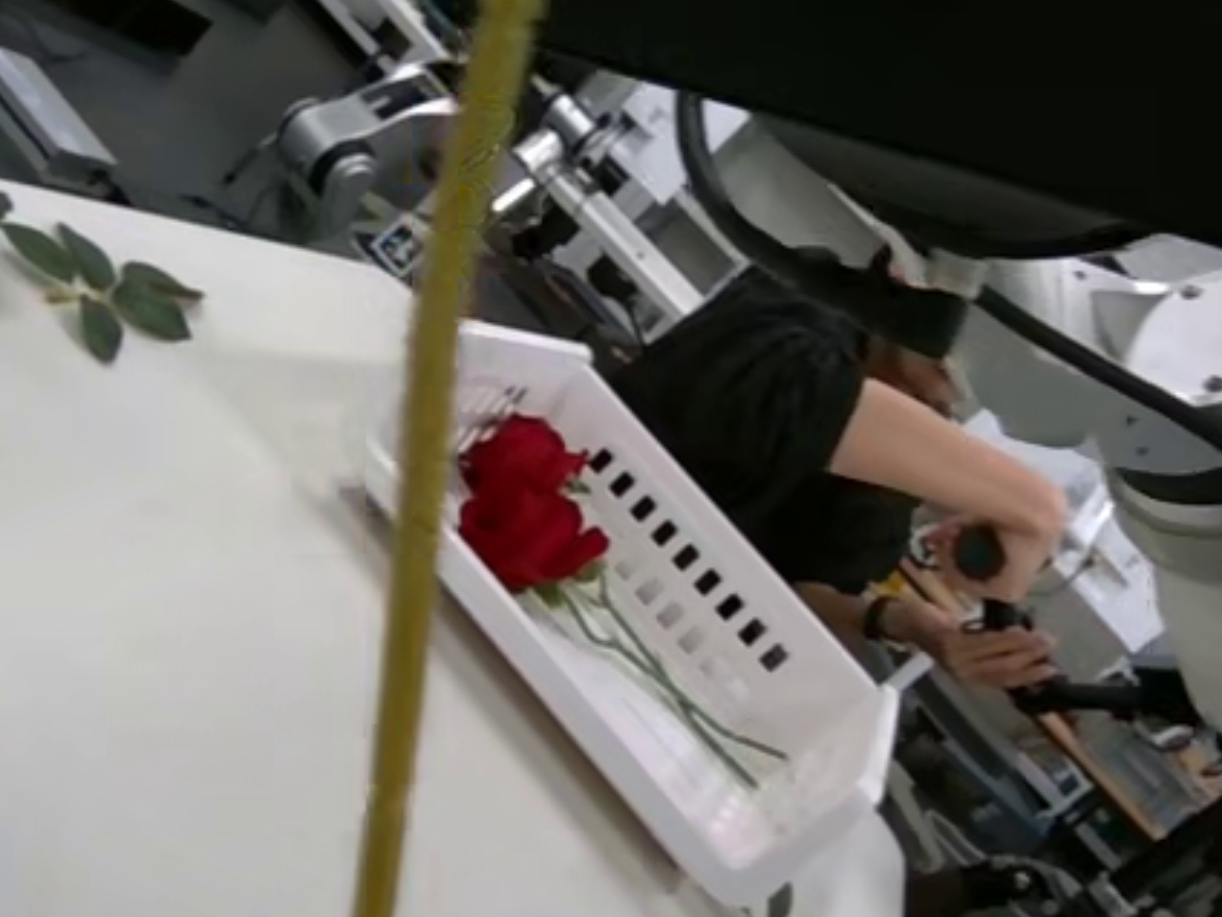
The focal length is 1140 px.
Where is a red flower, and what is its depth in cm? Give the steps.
Position in the image: (525, 534)
Opposite edges: (490, 487), (570, 578)
Size in pixels = sqrt((570 - 490)^2 + (578 - 487)^2) = 121 px
Real size ≈ 7.8 cm
Depth = focal length * real size / size in pixels = 1140 * 7.8 / 121 = 73.5 cm
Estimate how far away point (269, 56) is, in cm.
501.7
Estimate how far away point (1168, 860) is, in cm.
100.7
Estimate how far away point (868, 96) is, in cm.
10.4
